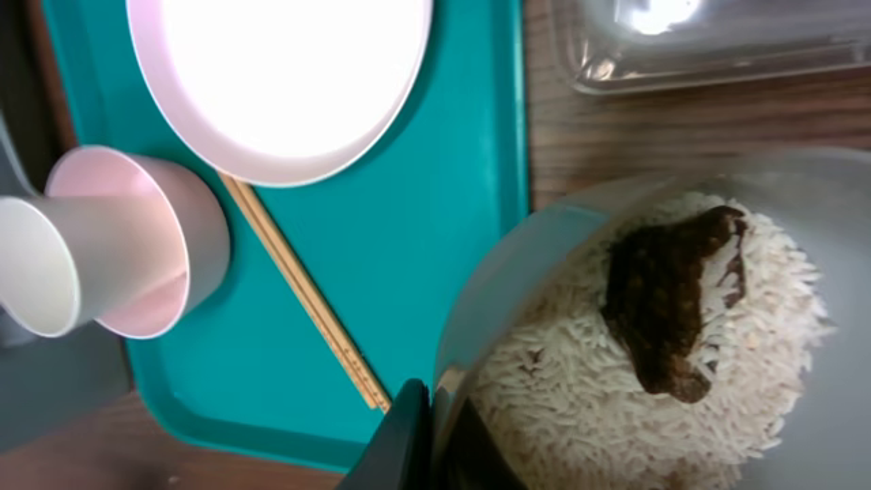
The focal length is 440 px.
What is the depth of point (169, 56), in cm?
26.4
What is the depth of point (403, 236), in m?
0.256
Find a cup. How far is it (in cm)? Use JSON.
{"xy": [91, 251], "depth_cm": 22.5}
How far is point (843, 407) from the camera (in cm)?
10.9
